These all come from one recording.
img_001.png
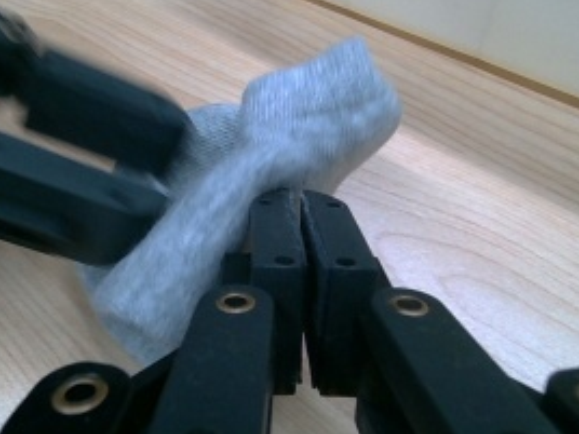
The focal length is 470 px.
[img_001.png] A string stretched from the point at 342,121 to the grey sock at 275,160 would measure 15 mm.
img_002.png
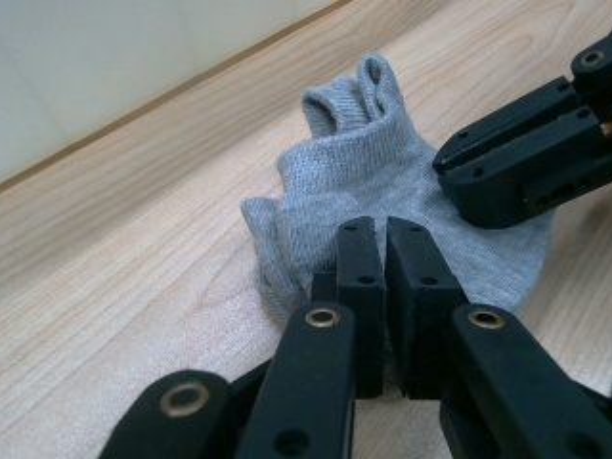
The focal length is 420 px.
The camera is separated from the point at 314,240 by 93 mm.
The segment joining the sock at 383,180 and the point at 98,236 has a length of 93 mm.
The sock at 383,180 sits 107 mm from the camera.
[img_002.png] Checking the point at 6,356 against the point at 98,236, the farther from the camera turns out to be the point at 98,236.
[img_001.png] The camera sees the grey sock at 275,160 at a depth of 91 mm.
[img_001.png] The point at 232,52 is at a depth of 192 mm.
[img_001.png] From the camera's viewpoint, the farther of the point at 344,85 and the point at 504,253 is the point at 504,253.
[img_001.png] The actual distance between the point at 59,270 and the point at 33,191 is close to 67 mm.
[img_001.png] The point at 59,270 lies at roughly 139 mm from the camera.
